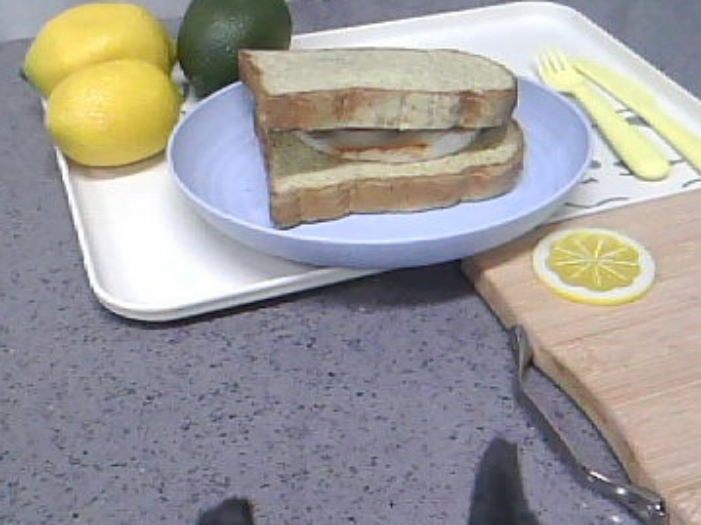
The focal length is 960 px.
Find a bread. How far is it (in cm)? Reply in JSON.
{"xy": [309, 88], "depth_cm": 46.1}
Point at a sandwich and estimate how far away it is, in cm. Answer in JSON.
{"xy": [370, 131], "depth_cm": 48.4}
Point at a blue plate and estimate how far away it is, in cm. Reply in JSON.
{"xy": [213, 147], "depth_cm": 53.7}
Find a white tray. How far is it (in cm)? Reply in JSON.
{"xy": [157, 264], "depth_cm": 48.1}
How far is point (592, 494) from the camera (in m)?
0.371
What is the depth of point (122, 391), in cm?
41.5
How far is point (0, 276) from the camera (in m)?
0.478
